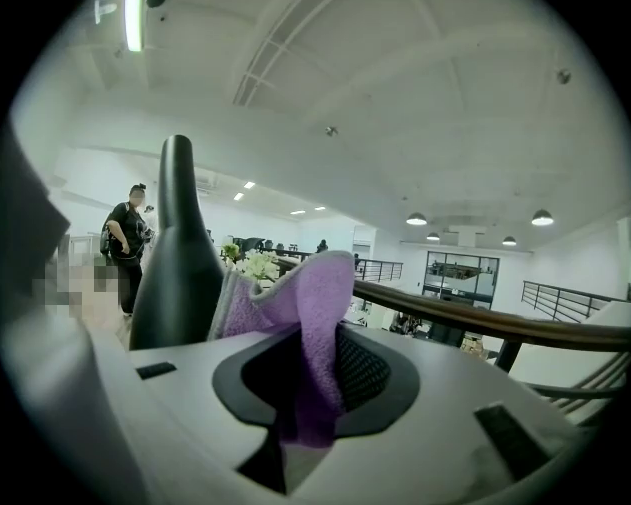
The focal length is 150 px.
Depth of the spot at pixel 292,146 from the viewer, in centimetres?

The depth is 240.6 cm.

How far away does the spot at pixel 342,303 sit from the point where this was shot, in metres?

Looks like 0.098 m.

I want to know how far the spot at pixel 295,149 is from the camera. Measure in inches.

That's 96.6 in.

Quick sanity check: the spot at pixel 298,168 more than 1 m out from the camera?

yes

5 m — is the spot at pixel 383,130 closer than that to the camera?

yes

